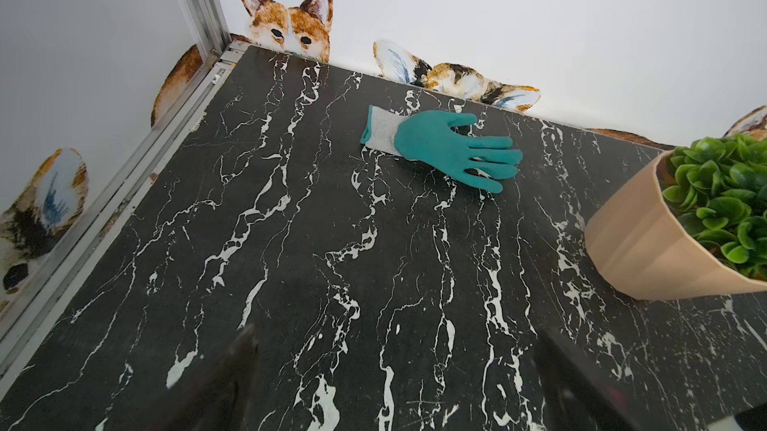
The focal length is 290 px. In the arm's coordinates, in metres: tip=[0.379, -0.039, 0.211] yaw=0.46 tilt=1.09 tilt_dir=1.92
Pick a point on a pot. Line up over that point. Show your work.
Pot: pixel (645, 254)
Spot straight below the gripper: (355, 377)
Offset right in the image ≈ 0.274 m
Offset up in the image ≈ 0.094 m
Image right, in the arm's axes = (cos(yaw), sin(yaw)) = (cos(0.46), sin(0.46)) = (0.896, 0.444)
Image up, in the arm's axes = (-sin(yaw), cos(yaw)) = (-0.444, 0.896)
Move = offset right × image right + offset up × image up = 0.274 × (0.896, 0.444) + 0.094 × (-0.444, 0.896) = (0.204, 0.206) m
Goal = tip + move = (0.379, -0.039) + (0.204, 0.206) = (0.583, 0.167) m
Distance to move = √(0.204² + 0.206²) = 0.290 m
Lined up already (within 0.02 m)? 0.290 ≥ 0.02, so no
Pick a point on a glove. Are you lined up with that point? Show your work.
Glove: pixel (421, 137)
Spot straight below the gripper: (355, 377)
Offset right in the image ≈ 0.064 m
Offset up in the image ≈ 0.255 m
Image right, in the arm's axes = (cos(yaw), sin(yaw)) = (cos(0.46), sin(0.46)) = (0.896, 0.444)
Image up, in the arm's axes = (-sin(yaw), cos(yaw)) = (-0.444, 0.896)
Move = offset right × image right + offset up × image up = 0.064 × (0.896, 0.444) + 0.255 × (-0.444, 0.896) = (-0.056, 0.257) m
Goal = tip + move = (0.379, -0.039) + (-0.056, 0.257) = (0.323, 0.218) m
Distance to move = √((-0.056)² + 0.257²) = 0.263 m
Lined up (within 0.02 m)? 0.263 ≥ 0.02, so no
